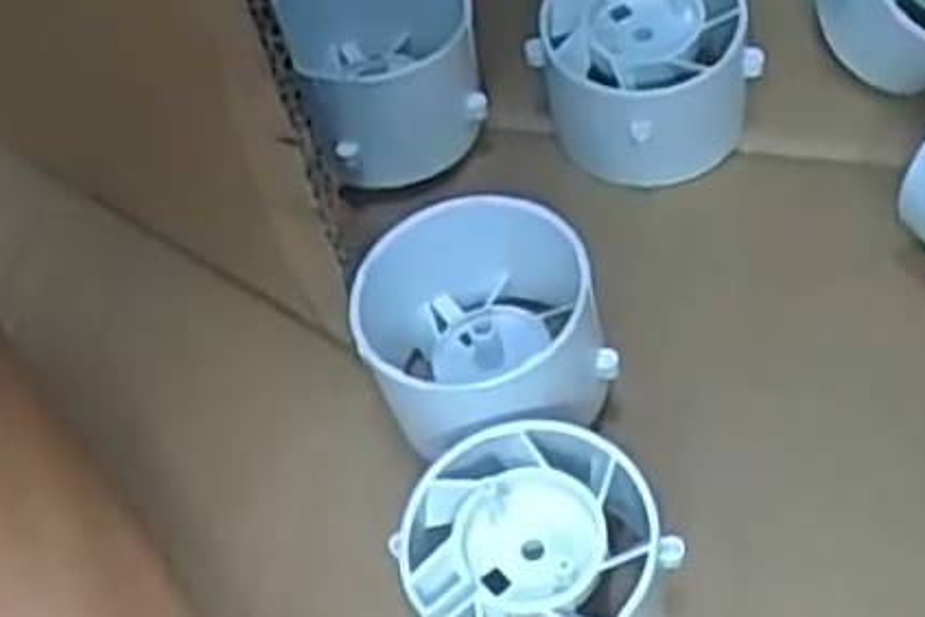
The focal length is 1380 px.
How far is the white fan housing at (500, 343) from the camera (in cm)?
29.3
